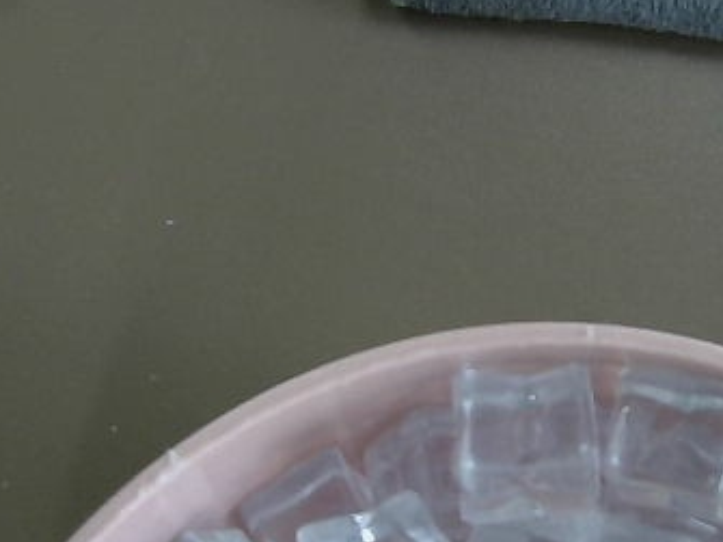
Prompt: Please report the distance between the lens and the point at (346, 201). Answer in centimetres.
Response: 26.3 cm

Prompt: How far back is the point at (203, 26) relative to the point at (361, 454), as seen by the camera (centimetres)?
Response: 8.3 cm

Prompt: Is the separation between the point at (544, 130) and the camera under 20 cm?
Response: no

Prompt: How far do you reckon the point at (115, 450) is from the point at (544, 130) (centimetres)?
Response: 13.8 cm

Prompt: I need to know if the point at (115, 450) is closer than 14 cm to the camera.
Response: no

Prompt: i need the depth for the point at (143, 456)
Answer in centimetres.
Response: 25.5 cm

